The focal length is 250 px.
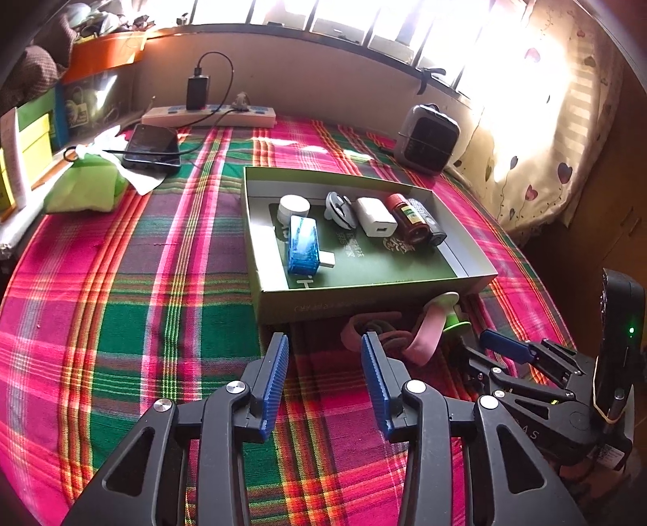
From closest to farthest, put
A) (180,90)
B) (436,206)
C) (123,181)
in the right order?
(123,181) < (436,206) < (180,90)

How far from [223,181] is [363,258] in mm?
165

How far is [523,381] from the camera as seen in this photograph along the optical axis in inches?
4.27

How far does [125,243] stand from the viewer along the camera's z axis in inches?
6.19

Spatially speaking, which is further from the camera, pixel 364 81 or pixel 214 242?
pixel 364 81

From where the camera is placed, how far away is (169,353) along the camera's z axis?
122mm

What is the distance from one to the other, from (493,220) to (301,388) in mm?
515

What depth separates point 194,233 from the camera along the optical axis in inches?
7.30

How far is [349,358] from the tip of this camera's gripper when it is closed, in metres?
0.036

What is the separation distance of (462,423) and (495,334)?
0.160 m

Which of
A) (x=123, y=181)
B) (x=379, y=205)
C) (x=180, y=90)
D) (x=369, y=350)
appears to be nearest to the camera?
(x=369, y=350)

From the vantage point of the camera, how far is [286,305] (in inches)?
5.46

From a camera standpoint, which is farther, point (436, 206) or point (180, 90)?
point (180, 90)

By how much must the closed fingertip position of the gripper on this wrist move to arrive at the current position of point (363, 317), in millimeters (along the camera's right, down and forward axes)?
(27, -7, 28)

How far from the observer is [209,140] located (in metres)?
0.305

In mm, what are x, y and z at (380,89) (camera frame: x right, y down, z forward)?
(141, -451, 473)

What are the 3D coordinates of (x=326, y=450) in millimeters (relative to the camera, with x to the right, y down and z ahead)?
(2, 97, 112)

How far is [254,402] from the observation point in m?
0.073

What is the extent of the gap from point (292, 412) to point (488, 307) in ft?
0.763

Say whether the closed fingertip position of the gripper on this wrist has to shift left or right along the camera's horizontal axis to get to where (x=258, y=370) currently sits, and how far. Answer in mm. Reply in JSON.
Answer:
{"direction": "left", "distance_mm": 24}

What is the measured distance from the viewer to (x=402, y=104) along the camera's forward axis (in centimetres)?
50.5

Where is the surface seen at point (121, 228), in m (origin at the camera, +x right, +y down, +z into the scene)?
(-0.177, -0.040, 0.164)

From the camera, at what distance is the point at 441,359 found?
0.564 ft

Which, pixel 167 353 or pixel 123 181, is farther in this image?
pixel 123 181

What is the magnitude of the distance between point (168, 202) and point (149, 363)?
155 millimetres

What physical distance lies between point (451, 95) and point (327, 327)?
703mm

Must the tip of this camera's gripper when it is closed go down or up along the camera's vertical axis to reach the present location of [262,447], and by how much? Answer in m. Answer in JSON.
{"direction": "down", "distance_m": 0.056}
